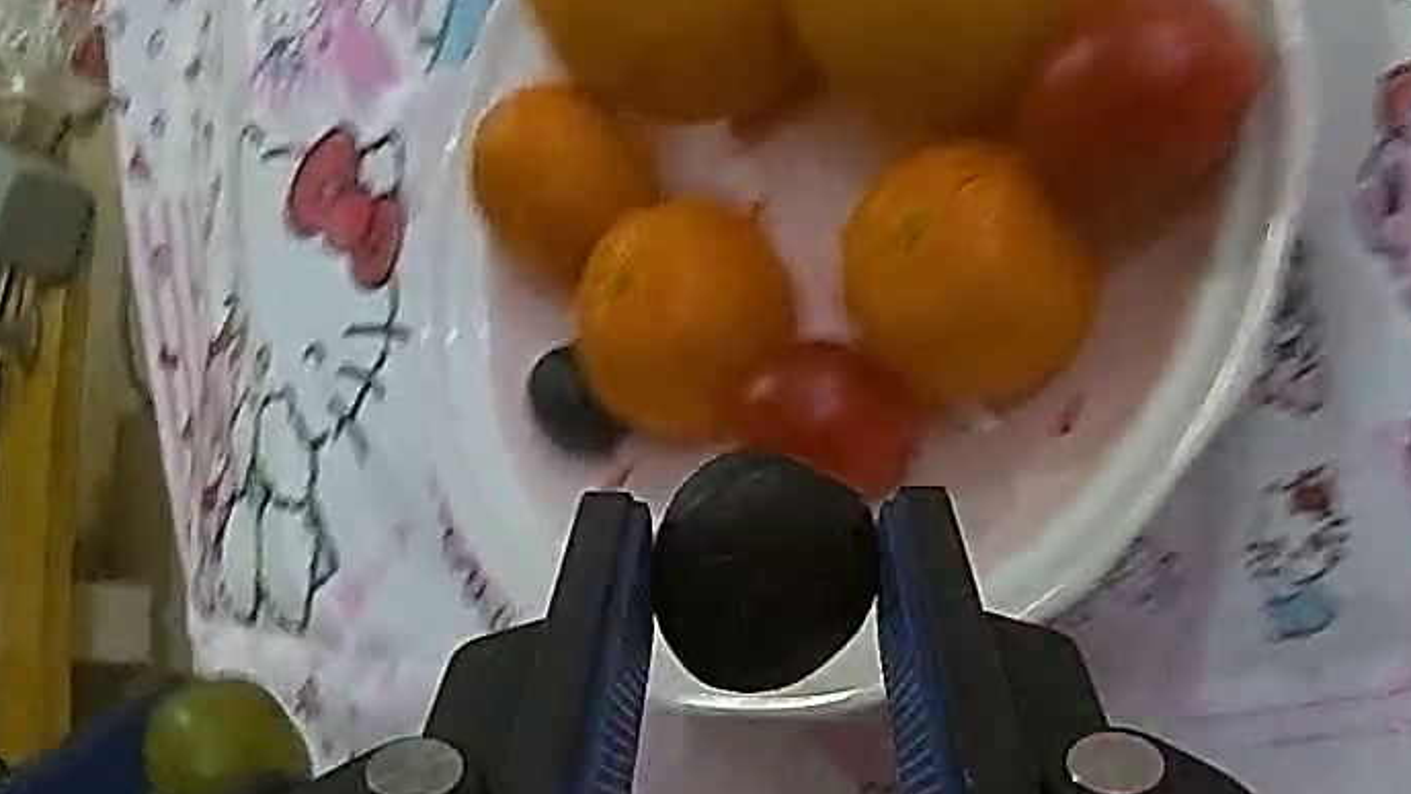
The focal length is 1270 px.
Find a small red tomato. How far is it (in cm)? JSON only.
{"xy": [819, 405], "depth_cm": 20.8}
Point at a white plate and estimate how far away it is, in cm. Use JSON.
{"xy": [1059, 479], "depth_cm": 19.0}
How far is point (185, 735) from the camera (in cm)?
18.0
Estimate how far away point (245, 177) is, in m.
0.339
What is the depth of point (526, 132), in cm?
25.2
